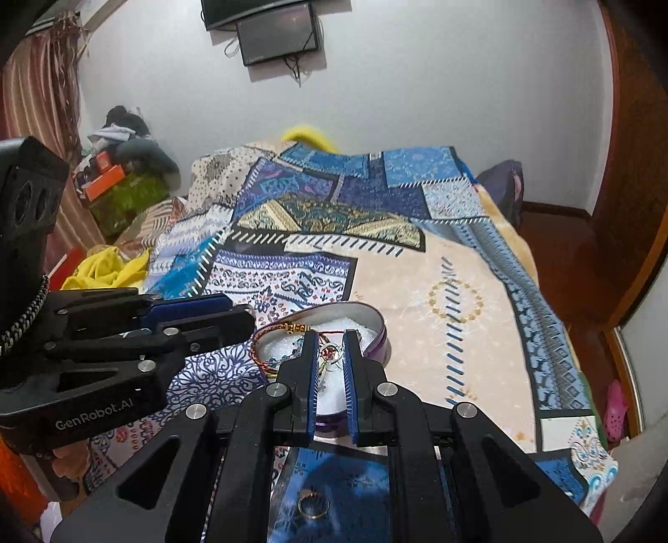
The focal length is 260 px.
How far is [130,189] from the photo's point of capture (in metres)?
1.203

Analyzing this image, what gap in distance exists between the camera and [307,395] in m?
0.077

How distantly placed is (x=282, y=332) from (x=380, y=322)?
3.05 inches

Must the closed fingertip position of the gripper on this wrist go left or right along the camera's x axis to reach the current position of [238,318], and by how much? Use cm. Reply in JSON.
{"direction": "left", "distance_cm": 4.7}

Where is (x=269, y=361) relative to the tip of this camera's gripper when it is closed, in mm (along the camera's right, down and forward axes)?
(-41, 24, 45)

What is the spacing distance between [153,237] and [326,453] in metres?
1.041

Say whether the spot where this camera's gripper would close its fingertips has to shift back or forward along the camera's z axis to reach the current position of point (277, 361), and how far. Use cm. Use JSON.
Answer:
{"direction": "forward", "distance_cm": 4.7}

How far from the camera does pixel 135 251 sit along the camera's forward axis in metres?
0.835

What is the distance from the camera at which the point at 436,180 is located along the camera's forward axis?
0.550 meters

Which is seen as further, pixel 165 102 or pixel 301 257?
pixel 165 102

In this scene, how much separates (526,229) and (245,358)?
1667 mm

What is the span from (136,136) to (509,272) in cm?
194.7

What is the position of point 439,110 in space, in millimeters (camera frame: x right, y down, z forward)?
(589, -859, 1045)

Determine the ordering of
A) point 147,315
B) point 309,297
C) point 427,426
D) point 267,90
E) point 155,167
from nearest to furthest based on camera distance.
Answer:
point 427,426
point 147,315
point 309,297
point 267,90
point 155,167

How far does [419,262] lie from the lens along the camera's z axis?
27.0 cm

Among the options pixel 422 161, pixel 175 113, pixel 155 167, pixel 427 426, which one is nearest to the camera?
pixel 427 426

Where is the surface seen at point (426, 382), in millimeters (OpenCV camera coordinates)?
(74, 78, 168)

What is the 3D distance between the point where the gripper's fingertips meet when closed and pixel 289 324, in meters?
0.085

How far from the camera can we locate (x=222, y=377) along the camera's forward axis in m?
0.202

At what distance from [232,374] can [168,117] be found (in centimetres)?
177.4

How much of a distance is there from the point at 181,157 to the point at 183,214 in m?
1.201

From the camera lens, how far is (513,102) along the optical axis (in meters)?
0.876

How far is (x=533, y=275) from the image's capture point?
13.77 inches

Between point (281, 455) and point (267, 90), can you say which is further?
point (267, 90)

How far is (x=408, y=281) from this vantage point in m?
0.251

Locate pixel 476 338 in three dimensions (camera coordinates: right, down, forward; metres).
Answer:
(0.126, 0.052, 0.185)
